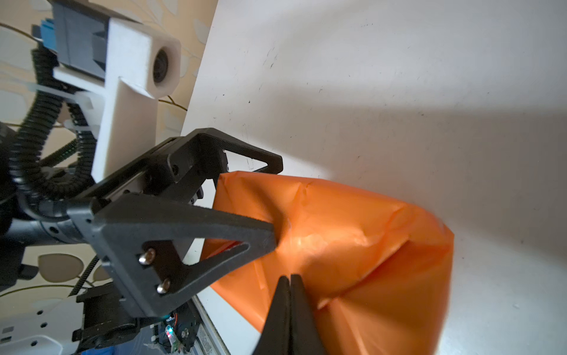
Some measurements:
The scene depth at point (373, 275) is 3.3 inches.
How much farther point (388, 78) is than point (311, 261) from the camera: 4.6 inches.
Between point (201, 313) and point (253, 278), the nearer to the camera turns out to be point (253, 278).
The estimated distance from point (201, 313) to point (373, 275) is 15.6 inches.
Point (96, 81) sits 4.1 inches from the camera.
Point (476, 82) and point (253, 278) sit about 8.9 inches from each other.
Along the camera's viewing axis, point (476, 82) is 6.6 inches out.
